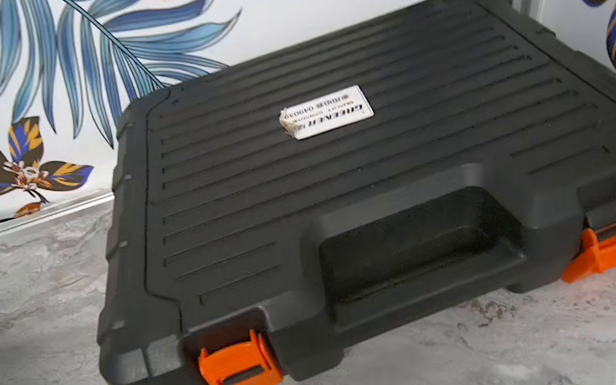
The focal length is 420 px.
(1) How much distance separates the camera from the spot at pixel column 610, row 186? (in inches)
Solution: 9.0 in.
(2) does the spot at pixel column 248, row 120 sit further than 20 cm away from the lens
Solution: Yes.
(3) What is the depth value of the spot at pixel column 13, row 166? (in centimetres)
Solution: 44.6 cm.
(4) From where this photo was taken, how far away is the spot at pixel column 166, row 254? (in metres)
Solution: 0.256 m.
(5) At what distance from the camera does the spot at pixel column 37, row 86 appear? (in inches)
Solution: 16.0 in.
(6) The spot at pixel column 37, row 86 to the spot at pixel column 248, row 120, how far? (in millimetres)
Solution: 210 mm.
